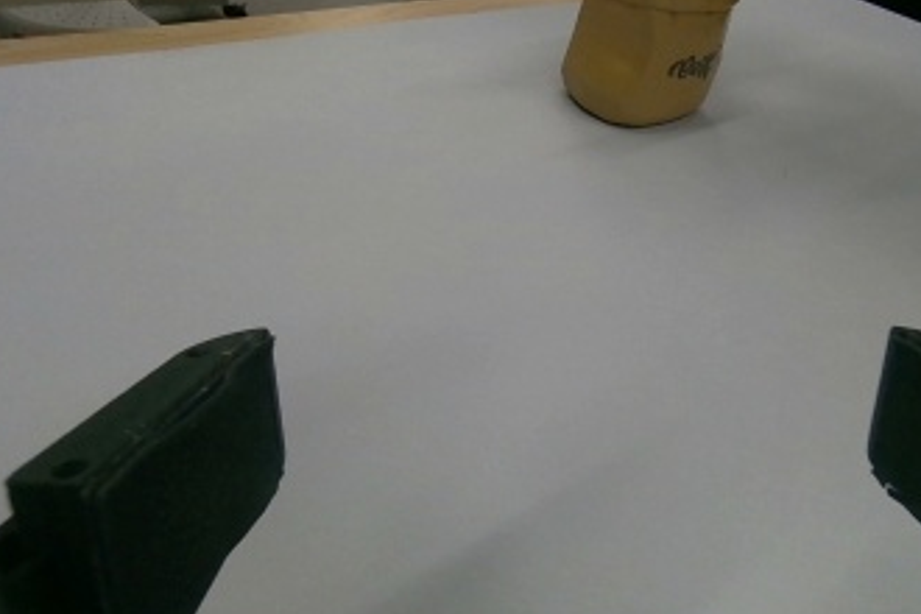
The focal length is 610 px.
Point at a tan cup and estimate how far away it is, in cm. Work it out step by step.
Location: (651, 20)
Endpoints: (567, 51), (718, 51)
Apparent span = 718 - 567 = 151 px
Real span ≈ 7.8 cm
Distance from the camera = focal length * real span / apparent span = 610 * 7.8 / 151 = 31.5 cm
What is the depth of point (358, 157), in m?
0.28
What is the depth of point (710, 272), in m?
0.24
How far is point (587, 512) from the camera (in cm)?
15.9
